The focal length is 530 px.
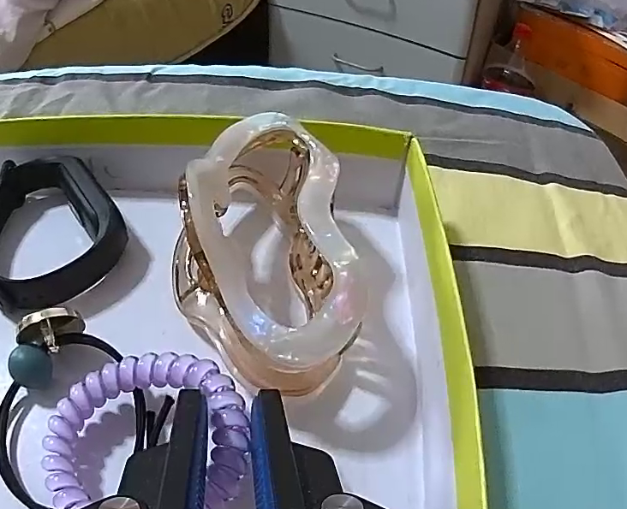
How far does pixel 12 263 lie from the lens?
16.6 cm

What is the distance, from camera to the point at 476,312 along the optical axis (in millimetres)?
173

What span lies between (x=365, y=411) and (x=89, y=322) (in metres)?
0.088

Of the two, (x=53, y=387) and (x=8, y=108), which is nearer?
(x=53, y=387)

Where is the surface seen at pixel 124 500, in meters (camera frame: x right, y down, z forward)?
(-0.029, 0.039, 0.073)

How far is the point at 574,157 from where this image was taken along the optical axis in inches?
9.58

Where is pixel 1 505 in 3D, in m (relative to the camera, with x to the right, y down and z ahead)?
(-0.080, 0.067, 0.110)

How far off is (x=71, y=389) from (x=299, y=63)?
949mm

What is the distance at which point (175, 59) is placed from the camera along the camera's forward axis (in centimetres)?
81.9

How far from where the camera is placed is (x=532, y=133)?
0.832 ft

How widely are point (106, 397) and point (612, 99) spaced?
1079 mm

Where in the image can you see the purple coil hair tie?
(90,419)

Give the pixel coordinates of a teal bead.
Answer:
(30, 364)

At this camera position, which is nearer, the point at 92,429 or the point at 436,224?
the point at 92,429

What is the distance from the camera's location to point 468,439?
0.109 m

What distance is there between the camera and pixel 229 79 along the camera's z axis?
25.8cm

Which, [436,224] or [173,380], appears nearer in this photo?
[173,380]

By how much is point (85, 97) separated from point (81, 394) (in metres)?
0.176

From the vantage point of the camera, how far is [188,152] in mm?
185

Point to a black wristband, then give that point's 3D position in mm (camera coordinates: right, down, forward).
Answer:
[48, 231], at (-97, -9, 177)
